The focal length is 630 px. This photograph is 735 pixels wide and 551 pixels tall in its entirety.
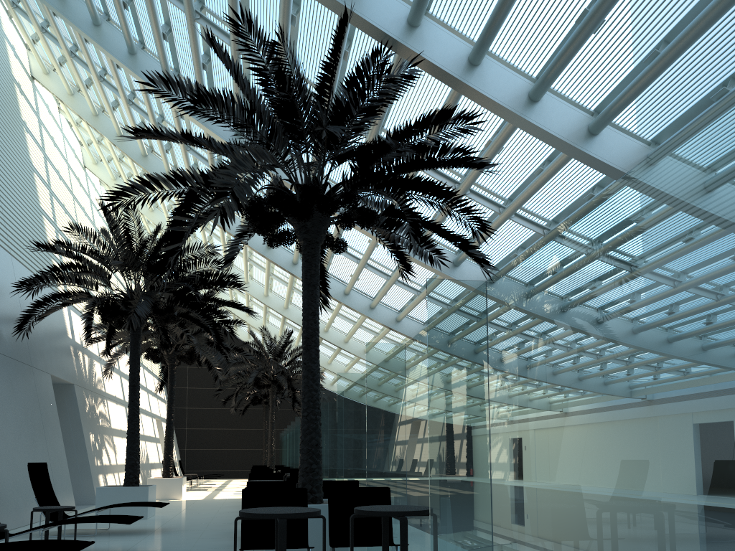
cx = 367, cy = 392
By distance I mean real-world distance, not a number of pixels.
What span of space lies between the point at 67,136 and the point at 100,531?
1838 cm

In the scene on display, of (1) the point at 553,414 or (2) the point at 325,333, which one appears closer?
(1) the point at 553,414

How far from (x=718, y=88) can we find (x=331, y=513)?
6.95 metres

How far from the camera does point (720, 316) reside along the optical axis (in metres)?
2.54

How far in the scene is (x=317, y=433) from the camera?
26.6 ft

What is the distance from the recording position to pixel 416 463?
23.9 feet

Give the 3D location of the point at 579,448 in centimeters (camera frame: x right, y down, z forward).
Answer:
(123, 33, 362)

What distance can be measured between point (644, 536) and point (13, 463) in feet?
37.7

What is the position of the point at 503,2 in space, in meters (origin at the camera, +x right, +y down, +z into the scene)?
(1.60, -4.59, 7.37)

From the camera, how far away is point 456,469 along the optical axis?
494 centimetres

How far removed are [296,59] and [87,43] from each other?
11050 millimetres

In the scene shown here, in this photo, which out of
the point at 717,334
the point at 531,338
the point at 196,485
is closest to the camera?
the point at 717,334

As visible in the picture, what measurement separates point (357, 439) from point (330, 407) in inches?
116

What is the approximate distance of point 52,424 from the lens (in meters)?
14.2

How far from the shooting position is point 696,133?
2.69 m

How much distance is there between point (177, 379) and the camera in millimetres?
37403

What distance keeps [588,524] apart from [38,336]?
46.7 ft

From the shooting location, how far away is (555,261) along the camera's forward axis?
155 inches

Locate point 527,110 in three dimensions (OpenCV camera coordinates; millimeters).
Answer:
(2188, -3863, 8575)

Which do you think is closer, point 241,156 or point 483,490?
point 483,490

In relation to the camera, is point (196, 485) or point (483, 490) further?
point (196, 485)

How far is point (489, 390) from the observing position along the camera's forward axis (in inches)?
198

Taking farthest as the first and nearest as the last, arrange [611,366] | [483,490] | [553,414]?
[483,490] → [553,414] → [611,366]
